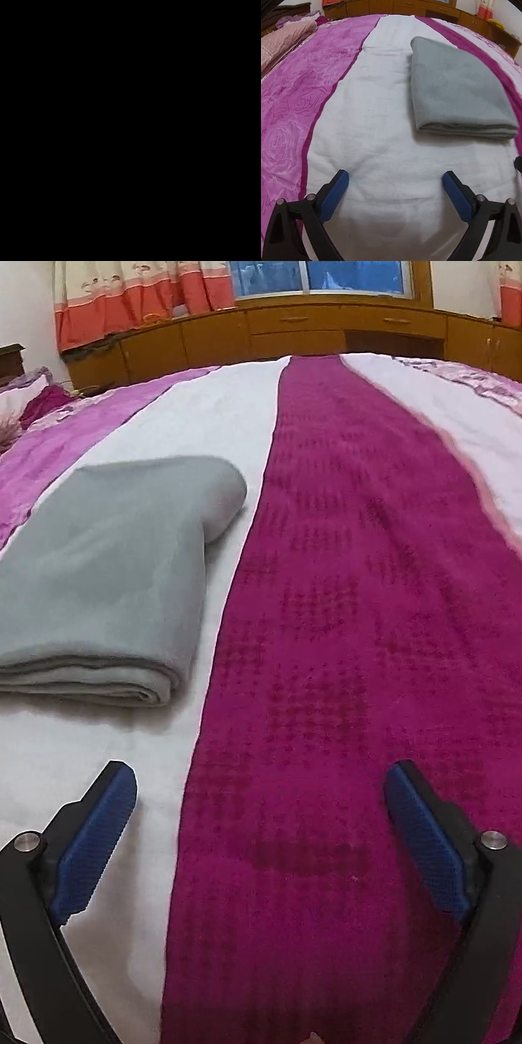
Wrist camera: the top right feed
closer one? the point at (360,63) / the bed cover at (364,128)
the bed cover at (364,128)

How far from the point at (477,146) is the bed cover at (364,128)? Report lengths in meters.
My estimate is 0.126 m.

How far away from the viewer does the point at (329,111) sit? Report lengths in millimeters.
Looks like 137 mm.

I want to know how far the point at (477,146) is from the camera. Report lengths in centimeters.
About 11.4 cm from the camera.

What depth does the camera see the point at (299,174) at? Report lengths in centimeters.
Estimated at 9.4 cm.

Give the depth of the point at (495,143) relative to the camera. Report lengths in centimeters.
Close to 11.6 cm.

